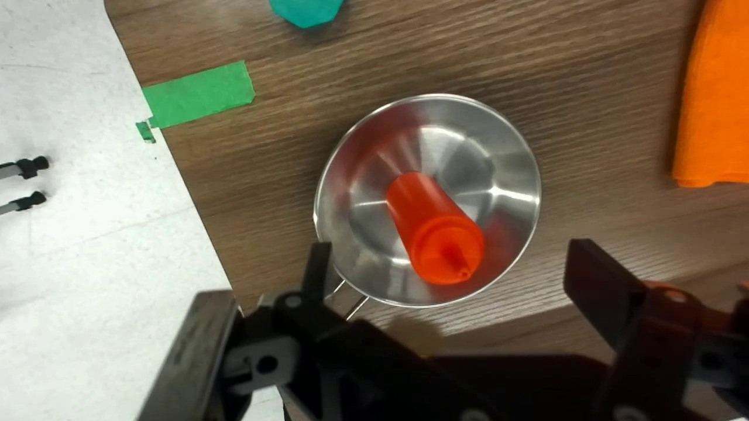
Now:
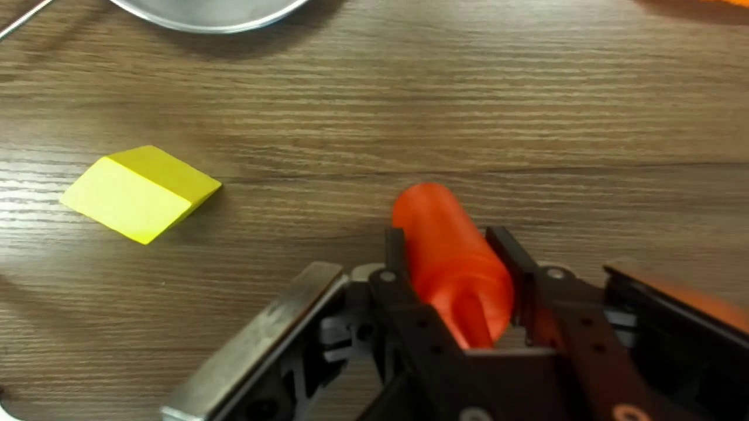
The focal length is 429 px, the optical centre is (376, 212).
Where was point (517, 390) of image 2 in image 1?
on the gripper
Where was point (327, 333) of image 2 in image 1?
on the gripper
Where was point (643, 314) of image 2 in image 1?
on the gripper
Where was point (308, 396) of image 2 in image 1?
on the gripper
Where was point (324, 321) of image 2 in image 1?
on the gripper
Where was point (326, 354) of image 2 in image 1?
on the gripper
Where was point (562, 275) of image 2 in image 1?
on the gripper
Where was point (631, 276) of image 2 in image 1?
on the gripper
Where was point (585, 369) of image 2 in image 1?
on the gripper
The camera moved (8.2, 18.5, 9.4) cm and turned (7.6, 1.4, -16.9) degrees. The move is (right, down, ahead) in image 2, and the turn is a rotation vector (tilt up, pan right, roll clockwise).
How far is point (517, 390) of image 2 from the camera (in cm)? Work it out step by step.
Same point in image 1: it moves with the camera, so can't triangulate
Depth ≈ 8.3 cm
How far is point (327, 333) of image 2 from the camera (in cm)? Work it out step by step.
Same point in image 1: it moves with the camera, so can't triangulate
Depth ≈ 11.5 cm
